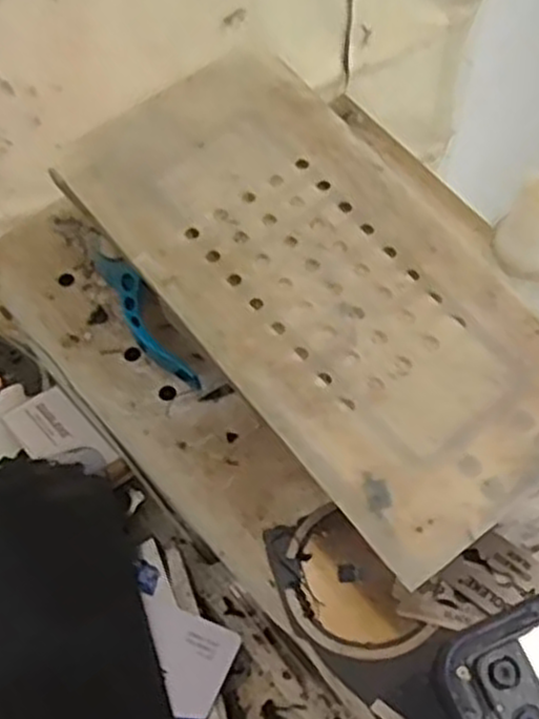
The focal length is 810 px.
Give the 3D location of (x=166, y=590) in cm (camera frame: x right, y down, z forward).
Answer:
(-3.9, 9.0, 30.8)

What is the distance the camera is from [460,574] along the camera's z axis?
0.784 feet

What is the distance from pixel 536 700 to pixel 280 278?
0.13 meters

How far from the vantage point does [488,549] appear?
240 mm

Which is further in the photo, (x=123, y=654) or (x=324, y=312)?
(x=123, y=654)

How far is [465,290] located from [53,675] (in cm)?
19.8

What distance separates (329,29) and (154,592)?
13.64 inches

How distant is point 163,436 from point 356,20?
1.106ft

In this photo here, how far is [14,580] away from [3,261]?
116 mm

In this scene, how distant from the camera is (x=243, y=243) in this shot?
0.793 ft

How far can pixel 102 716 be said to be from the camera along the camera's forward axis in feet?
0.93

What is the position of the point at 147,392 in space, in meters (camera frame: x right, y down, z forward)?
(-0.041, 0.012, 0.282)

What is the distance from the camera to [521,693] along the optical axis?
0.502 feet

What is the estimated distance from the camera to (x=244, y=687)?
303 millimetres

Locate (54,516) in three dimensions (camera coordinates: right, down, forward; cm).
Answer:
(-8.1, 6.1, 31.2)

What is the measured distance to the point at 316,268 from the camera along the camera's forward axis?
0.775ft

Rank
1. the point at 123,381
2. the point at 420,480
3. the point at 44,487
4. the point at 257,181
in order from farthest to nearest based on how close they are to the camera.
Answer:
the point at 44,487
the point at 123,381
the point at 257,181
the point at 420,480

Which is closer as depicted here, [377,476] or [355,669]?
[377,476]

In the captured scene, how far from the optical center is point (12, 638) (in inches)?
11.52

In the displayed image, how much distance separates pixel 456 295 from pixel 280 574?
0.10 meters

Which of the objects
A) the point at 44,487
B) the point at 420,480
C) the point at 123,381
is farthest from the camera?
the point at 44,487

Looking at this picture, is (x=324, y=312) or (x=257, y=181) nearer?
(x=324, y=312)

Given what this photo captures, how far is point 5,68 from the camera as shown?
1.288 feet
